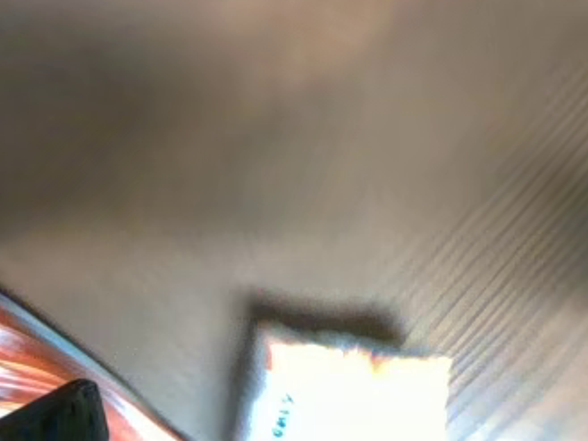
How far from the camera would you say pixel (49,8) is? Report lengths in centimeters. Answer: 23.4 centimeters
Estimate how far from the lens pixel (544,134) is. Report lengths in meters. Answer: 0.267 meters
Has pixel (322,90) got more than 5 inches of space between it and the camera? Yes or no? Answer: yes
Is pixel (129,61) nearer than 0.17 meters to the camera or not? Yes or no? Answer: no
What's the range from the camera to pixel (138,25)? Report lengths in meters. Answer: 0.239 meters
